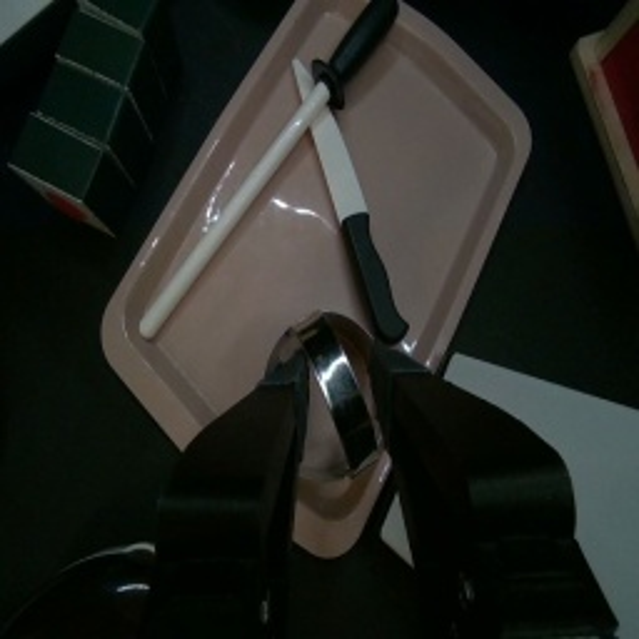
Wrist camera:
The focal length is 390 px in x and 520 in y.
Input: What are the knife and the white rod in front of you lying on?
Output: A pink tray
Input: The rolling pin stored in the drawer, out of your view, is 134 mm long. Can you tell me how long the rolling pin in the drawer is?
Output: The rolling pin in the drawer is 134 mm long.
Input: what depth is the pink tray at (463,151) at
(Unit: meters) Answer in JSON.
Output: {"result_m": 0.231}
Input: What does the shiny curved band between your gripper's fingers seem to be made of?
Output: Metal
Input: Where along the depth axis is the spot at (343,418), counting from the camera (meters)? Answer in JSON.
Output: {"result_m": 0.134}
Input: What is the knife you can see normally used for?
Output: Cutting food
